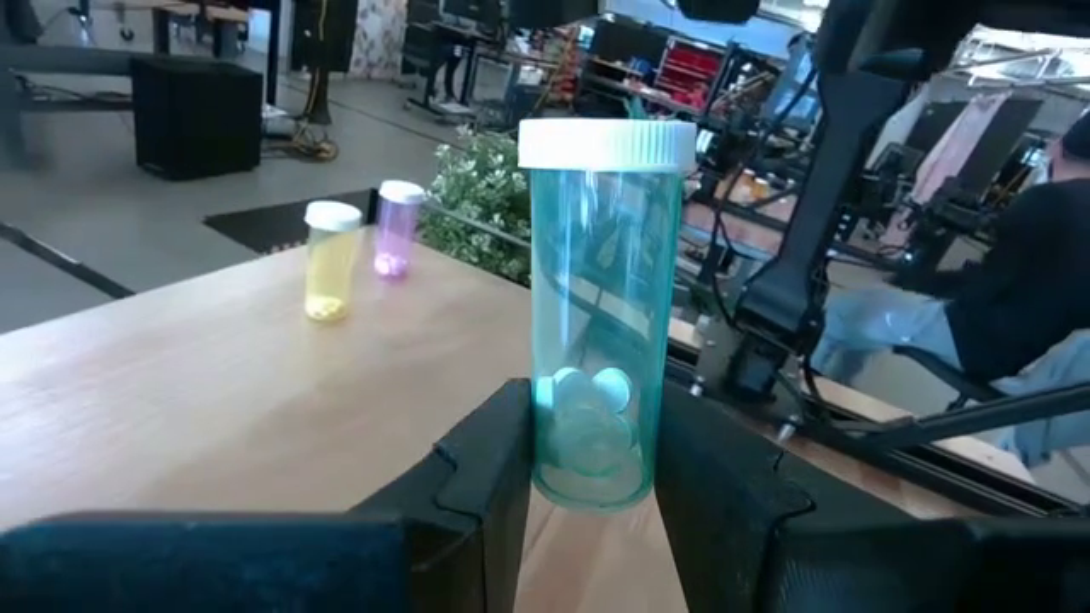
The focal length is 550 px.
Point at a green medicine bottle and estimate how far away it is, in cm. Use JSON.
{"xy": [596, 307], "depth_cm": 8.5}
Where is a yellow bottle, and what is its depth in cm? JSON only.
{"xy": [331, 257], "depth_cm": 29.3}
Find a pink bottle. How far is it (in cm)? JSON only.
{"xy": [397, 229], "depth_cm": 35.9}
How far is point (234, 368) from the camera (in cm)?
25.1
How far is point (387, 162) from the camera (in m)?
4.050
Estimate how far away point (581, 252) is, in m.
0.083
